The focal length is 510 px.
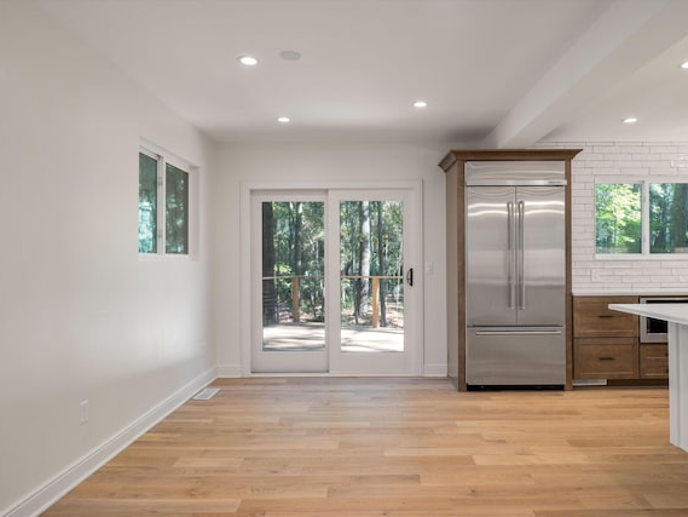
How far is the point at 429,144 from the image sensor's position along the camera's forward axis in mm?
5274

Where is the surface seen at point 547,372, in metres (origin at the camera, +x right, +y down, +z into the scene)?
(1.86, 1.04, 4.57)

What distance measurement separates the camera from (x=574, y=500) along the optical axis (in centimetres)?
247

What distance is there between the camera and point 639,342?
4.60m

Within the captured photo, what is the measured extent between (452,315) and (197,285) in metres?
2.45

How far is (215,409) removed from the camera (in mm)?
4122

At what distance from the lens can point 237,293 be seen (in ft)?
17.5

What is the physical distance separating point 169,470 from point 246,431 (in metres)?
0.71

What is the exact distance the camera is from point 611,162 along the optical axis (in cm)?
512

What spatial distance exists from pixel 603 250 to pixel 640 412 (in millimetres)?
1813

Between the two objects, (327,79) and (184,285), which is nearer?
(327,79)

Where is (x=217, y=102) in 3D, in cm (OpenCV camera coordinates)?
(-99, -122, 399)

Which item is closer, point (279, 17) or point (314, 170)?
point (279, 17)

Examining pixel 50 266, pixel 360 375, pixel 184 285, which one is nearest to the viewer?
pixel 50 266

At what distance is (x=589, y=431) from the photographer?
349 centimetres

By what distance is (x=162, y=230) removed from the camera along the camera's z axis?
160 inches

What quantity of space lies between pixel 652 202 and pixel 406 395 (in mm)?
3287

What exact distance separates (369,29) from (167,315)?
8.60ft

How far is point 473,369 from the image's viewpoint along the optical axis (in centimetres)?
459

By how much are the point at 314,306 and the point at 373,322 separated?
0.64 m

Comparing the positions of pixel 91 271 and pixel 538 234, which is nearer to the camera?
pixel 91 271

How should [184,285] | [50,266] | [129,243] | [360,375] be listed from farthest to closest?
[360,375] → [184,285] → [129,243] → [50,266]

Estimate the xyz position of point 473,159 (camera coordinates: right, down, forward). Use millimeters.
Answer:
(1187, -909, 4592)
